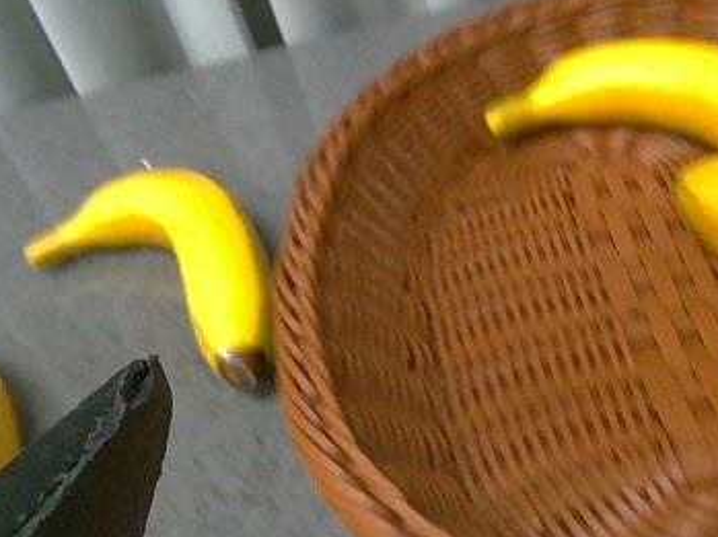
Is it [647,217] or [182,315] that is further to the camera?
[182,315]

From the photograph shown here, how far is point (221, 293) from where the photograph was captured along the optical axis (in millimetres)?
341

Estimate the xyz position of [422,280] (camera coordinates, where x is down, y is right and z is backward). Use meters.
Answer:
(0.005, 0.027, -0.342)

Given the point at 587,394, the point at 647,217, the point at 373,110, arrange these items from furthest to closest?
the point at 373,110 > the point at 647,217 > the point at 587,394

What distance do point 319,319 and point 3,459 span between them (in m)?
0.139

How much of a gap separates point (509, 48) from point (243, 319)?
186 mm

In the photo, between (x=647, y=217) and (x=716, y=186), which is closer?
(x=716, y=186)

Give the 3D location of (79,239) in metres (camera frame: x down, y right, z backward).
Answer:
(-0.016, -0.147, -0.440)

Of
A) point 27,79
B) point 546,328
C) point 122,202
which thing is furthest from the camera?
point 27,79

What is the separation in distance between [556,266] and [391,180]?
0.274 feet

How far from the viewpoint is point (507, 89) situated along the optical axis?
15.67 inches

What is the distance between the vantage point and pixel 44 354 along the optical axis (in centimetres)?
39.6

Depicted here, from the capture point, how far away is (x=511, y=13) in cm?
39.1

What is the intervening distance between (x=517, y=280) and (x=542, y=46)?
135 mm

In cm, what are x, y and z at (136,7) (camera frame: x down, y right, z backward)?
(-21.0, -17.8, -65.2)

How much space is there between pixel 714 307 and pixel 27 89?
22.63 inches

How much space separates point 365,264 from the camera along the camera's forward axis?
323 millimetres

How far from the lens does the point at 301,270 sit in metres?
0.287

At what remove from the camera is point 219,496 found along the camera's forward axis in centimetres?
30.4

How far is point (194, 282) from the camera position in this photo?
1.160 feet

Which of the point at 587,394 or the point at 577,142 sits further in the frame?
the point at 577,142

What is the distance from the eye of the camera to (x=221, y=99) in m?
0.569

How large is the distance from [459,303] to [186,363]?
0.123 m
